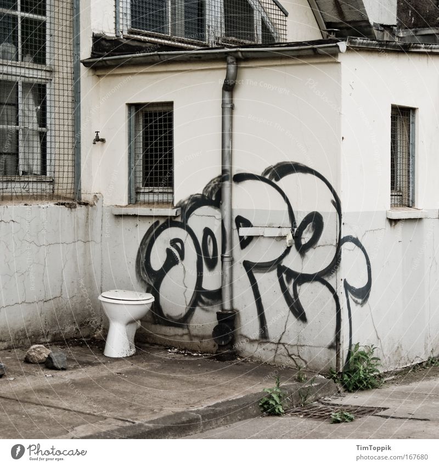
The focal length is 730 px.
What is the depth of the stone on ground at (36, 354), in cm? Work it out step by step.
Opposite edges: (25, 353), (49, 353)
True span ~ 25.6 cm
Apparent span = 49 - 25 = 24 px
Distance from the camera = focal length * true span / apparent span = 730 * 25.6 / 24 = 778.7 cm
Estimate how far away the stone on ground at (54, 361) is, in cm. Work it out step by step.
Opposite edges: (44, 363), (67, 363)
True span ~ 23.7 cm
Apparent span = 67 - 44 = 23 px
Distance from the camera = focal length * true span / apparent span = 730 * 23.7 / 23 = 752.2 cm
